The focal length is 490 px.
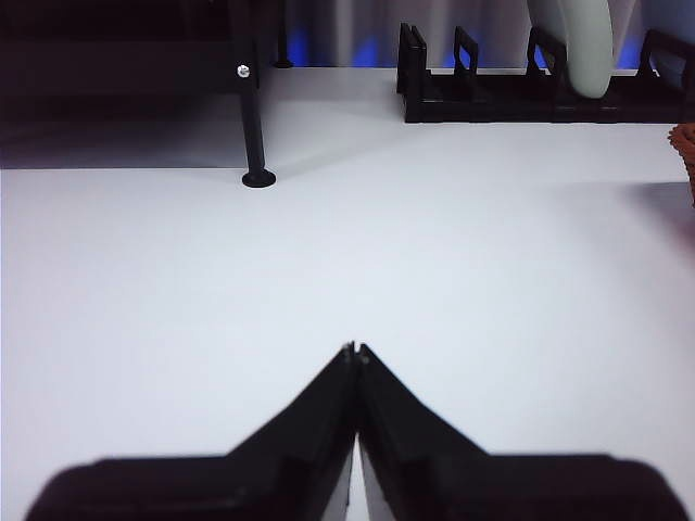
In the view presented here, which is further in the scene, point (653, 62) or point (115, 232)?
point (653, 62)

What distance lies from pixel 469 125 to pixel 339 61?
0.271m

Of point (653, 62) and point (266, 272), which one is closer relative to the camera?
point (266, 272)

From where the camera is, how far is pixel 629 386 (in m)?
0.251

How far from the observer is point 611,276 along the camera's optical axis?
32.4 centimetres

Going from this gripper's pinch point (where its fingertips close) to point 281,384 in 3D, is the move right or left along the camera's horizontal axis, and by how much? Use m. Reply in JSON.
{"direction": "left", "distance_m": 0.038}

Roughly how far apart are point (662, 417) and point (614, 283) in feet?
0.337

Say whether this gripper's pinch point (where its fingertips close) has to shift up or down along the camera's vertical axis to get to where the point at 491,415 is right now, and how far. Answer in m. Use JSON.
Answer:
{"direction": "down", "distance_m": 0.047}

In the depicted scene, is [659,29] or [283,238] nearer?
[283,238]

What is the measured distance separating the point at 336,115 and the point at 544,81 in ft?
0.824

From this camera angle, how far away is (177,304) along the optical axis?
296 millimetres

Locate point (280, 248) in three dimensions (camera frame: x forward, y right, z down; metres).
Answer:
(0.345, -0.053, -0.009)

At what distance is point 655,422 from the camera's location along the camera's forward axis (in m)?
0.234

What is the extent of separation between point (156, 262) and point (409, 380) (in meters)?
0.188

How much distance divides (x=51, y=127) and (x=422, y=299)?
1.449 ft

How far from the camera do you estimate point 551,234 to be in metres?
0.363

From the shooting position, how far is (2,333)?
0.901ft

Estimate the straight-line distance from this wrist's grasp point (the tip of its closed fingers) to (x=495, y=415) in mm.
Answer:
133

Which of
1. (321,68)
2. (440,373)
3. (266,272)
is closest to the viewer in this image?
(440,373)

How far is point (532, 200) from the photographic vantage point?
0.405 m

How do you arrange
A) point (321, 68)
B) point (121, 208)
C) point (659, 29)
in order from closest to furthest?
point (121, 208)
point (659, 29)
point (321, 68)

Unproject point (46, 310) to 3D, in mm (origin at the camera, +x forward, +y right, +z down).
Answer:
(290, -181, 29)

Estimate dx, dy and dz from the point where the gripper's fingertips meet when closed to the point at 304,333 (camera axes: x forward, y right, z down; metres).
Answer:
(0.146, -0.029, 0.014)

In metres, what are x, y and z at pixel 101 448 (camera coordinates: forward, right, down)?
(0.221, -0.113, 0.084)

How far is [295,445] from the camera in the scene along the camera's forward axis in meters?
0.081

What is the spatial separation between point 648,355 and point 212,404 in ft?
0.756

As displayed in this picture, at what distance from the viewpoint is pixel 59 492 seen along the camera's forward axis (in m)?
0.053
